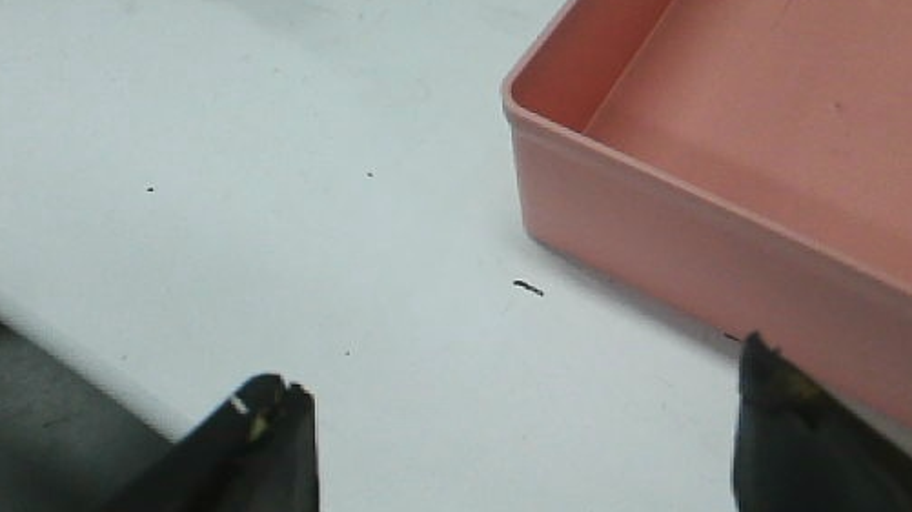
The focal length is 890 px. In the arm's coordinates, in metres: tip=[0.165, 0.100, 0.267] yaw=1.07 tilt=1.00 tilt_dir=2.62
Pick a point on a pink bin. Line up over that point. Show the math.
Pink bin: at (801, 117)
Where the gripper would land: below the image
Gap right in the image ≈ 0.157 m
Gap up in the image ≈ 0.266 m
Image right, in the arm's axes = (cos(yaw), sin(yaw)) = (cos(1.07), sin(1.07)) = (0.480, 0.877)
Image up, in the arm's axes = (-sin(yaw), cos(yaw)) = (-0.877, 0.480)
Move = gap right × image right + gap up × image up = 0.157 × (0.480, 0.877) + 0.266 × (-0.877, 0.480) = (-0.158, 0.265) m
Goal = tip + move = (0.165, 0.100) + (-0.158, 0.265) = (0.007, 0.365) m
Length of the move = √((-0.158)² + 0.265²) = 0.309 m
Already lined up (within 0.02 m)? 0.309 ≥ 0.02, so no
